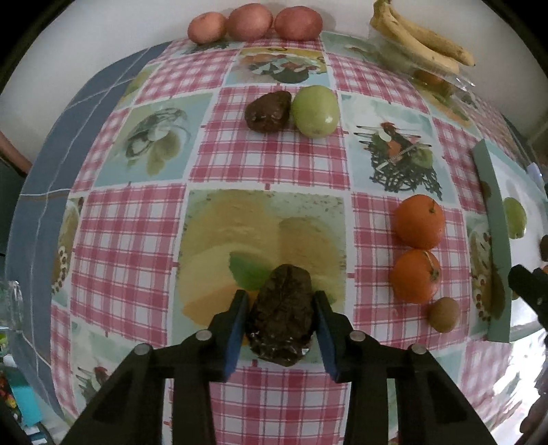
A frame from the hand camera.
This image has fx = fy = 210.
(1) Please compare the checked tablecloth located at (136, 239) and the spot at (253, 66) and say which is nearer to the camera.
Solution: Closer: the checked tablecloth located at (136, 239)
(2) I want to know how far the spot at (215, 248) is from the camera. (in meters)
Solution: Around 0.14 m.
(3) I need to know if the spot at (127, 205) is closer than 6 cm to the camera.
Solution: no
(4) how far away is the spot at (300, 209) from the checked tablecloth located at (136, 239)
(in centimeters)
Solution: Somewhere around 13 cm.
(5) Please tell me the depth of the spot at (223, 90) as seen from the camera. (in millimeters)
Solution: It's roughly 179 mm from the lens.
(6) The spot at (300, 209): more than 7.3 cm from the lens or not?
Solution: yes
